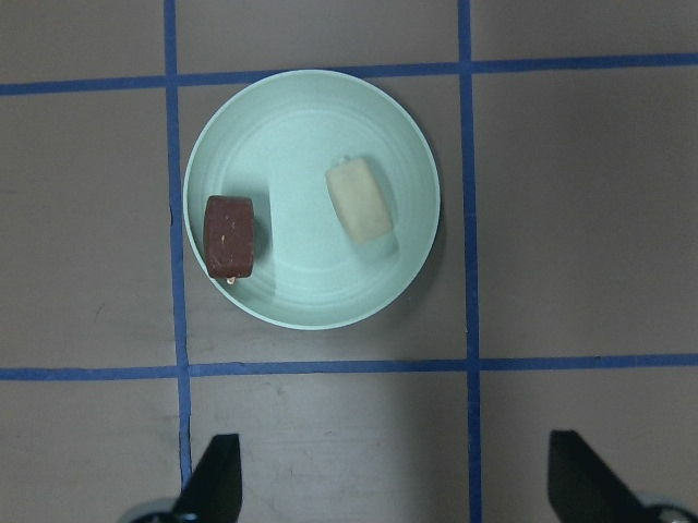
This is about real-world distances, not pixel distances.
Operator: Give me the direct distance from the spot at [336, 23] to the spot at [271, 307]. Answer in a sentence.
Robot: The distance from the spot at [336, 23] to the spot at [271, 307] is 23.8 cm.
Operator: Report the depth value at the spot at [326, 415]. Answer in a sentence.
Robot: The spot at [326, 415] appears at a camera distance of 42.1 cm.
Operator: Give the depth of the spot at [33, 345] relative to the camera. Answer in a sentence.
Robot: The range from the camera to the spot at [33, 345] is 42.9 cm.
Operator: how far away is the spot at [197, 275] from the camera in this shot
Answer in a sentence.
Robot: The spot at [197, 275] is at a depth of 42.2 cm.
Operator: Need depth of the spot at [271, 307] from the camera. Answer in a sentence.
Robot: Seen from the camera, the spot at [271, 307] lies at a depth of 40.9 cm.
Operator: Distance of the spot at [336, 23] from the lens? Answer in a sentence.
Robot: The image puts the spot at [336, 23] at a depth of 41.1 cm.
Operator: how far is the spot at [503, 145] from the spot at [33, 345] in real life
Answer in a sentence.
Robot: The straight-line distance between the spot at [33, 345] and the spot at [503, 145] is 42.9 cm.
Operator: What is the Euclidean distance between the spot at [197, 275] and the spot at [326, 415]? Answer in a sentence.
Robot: Going straight from the spot at [197, 275] to the spot at [326, 415] covers 15.9 cm.
